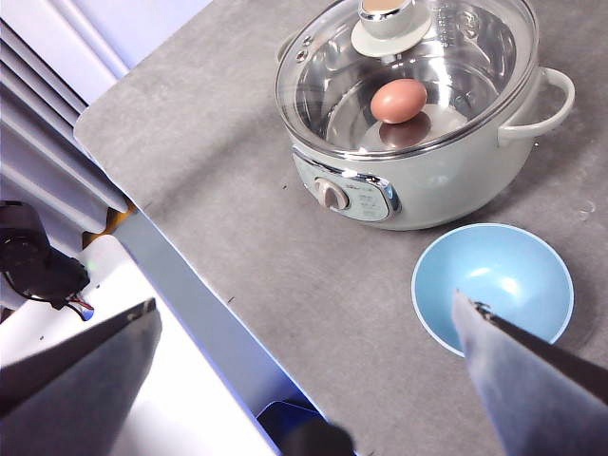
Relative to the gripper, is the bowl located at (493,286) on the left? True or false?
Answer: false
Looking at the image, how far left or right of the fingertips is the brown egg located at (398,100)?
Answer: right 3.4 in
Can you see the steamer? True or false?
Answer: true
